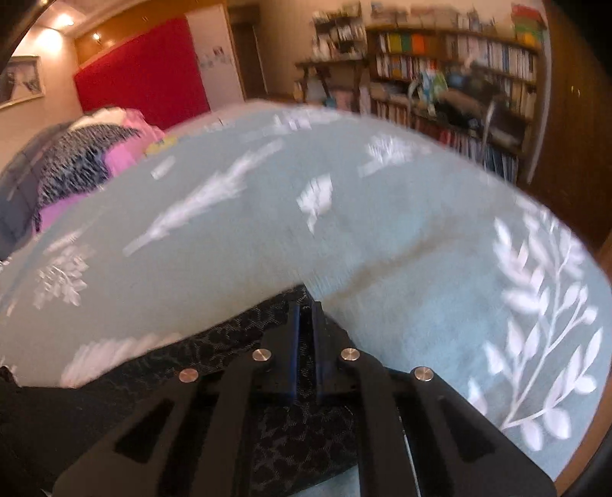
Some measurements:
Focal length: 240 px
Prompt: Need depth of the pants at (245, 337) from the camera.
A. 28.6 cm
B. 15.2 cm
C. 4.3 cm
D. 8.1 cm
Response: B

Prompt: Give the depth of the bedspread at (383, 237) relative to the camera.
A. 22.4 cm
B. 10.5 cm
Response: A

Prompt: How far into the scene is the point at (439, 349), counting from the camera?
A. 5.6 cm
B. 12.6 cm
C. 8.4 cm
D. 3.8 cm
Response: B

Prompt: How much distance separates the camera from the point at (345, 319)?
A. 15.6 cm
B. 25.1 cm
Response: A

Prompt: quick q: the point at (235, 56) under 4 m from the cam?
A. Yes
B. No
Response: A

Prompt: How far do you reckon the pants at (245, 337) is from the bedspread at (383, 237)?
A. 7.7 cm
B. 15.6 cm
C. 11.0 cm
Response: B

